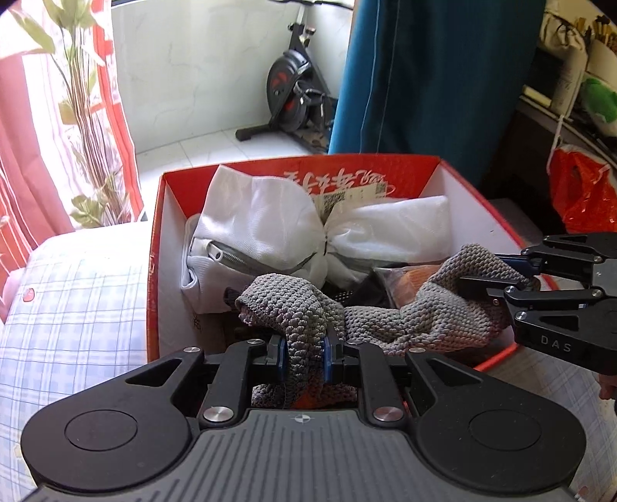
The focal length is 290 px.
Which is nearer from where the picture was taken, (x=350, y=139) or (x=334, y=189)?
(x=334, y=189)

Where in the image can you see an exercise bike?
(293, 96)

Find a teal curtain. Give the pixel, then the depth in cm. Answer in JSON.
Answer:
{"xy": [432, 77], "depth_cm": 31.2}

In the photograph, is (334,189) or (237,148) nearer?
(334,189)

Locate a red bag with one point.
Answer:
(578, 193)

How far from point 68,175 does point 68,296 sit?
31.6cm

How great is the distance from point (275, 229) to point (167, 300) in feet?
0.289

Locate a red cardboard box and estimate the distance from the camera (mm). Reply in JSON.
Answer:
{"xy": [154, 270], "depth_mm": 159}

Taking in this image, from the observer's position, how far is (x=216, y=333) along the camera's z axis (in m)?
0.217

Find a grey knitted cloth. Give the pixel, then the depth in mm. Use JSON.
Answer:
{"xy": [385, 321], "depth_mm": 167}

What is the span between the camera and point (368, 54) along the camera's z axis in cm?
29.8

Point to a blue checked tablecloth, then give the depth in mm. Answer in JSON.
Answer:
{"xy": [69, 316], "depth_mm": 252}

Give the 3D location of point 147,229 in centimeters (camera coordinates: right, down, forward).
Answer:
(-22.1, -4.5, 36.7)

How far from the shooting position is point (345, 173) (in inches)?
11.07

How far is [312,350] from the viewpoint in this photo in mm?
130

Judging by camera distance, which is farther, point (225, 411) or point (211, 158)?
point (211, 158)

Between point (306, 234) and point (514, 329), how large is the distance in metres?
0.166

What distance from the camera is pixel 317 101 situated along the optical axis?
1161mm

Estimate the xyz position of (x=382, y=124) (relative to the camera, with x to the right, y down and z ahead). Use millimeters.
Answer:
(112, -192, 365)

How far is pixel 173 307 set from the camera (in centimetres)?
16.6

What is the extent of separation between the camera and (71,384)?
20.1 centimetres

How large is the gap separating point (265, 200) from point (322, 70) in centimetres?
140.4

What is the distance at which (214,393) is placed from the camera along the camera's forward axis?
6.7 centimetres
